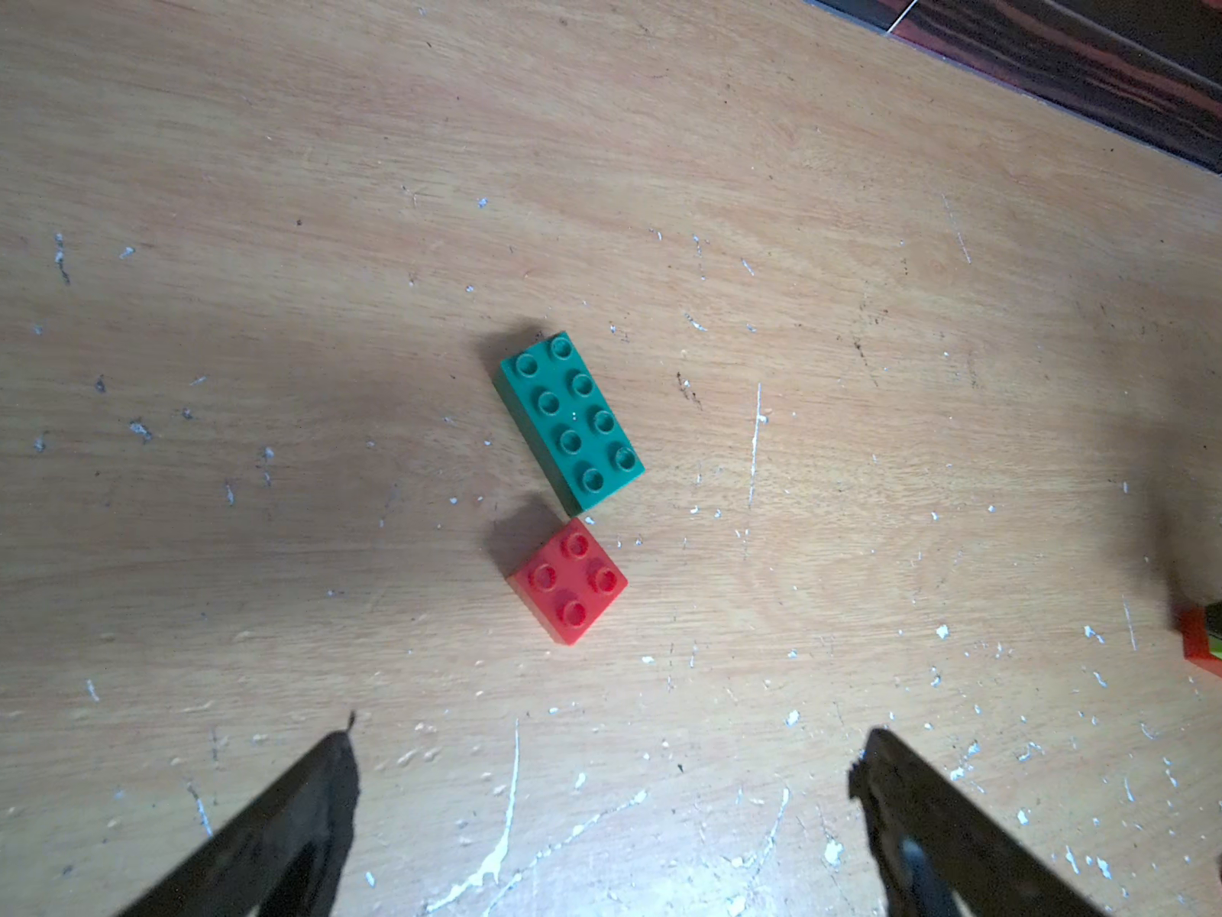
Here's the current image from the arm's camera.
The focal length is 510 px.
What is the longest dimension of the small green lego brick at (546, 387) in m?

0.063 m

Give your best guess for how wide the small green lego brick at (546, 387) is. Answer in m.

0.036 m

